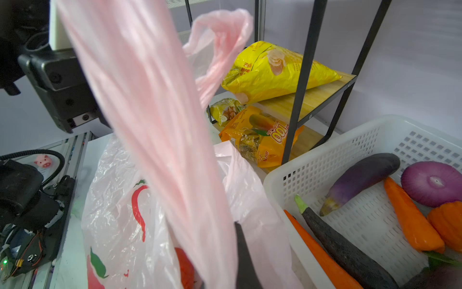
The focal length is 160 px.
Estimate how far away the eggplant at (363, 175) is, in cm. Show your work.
Real size ≈ 17.4 cm
Opposite edges: (325, 200), (395, 155)
Size in the image = √((395 − 325)² + (200 − 155)²) = 83 px
Depth = focal length × real size / size in the image = 160 × 17.4 / 83 = 33.5 cm
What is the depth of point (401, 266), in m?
0.249
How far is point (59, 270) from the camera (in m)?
0.304
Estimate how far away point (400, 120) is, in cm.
33.1
